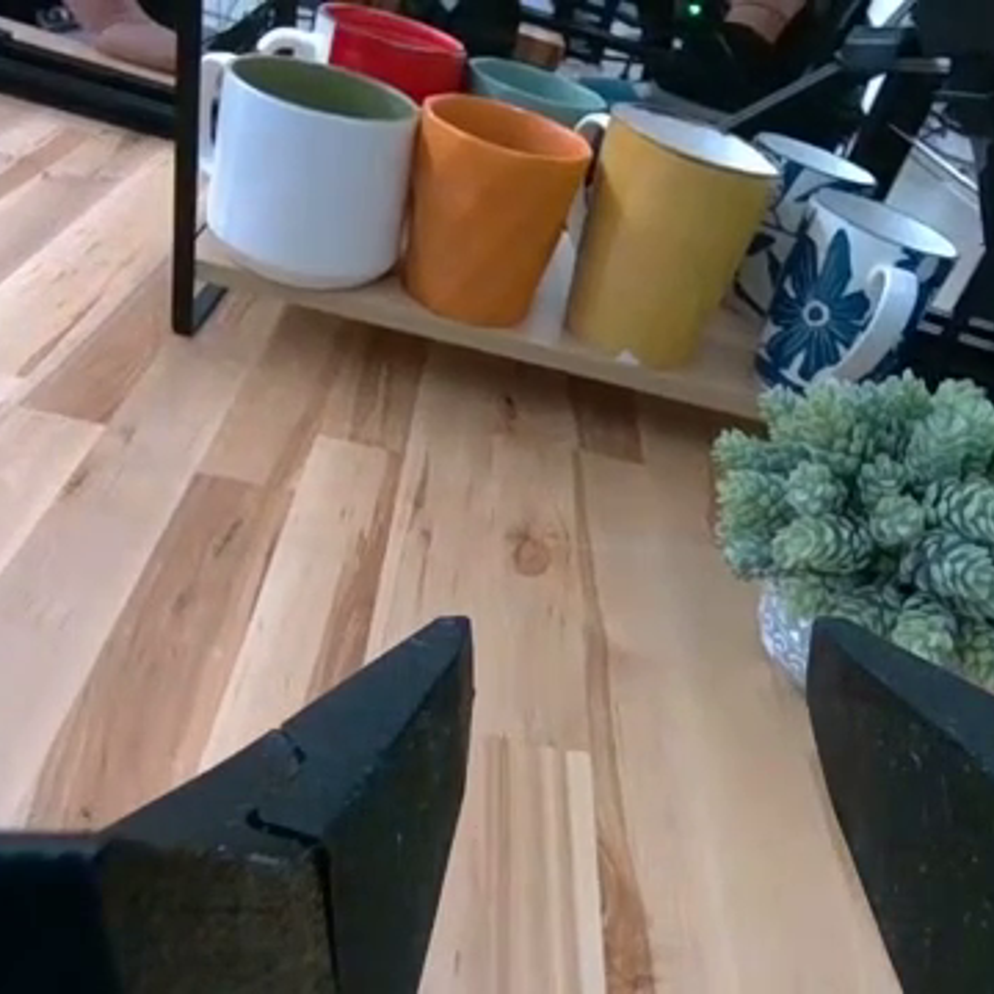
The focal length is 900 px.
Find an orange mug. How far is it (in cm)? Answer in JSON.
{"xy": [501, 164], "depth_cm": 42.4}
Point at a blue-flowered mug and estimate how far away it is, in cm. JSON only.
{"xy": [871, 260], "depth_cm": 46.1}
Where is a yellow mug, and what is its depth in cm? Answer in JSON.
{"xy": [686, 180], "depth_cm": 43.5}
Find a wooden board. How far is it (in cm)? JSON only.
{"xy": [710, 385], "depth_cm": 51.6}
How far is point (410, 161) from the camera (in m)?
0.447
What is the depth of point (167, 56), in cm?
78.3
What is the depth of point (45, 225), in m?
0.531
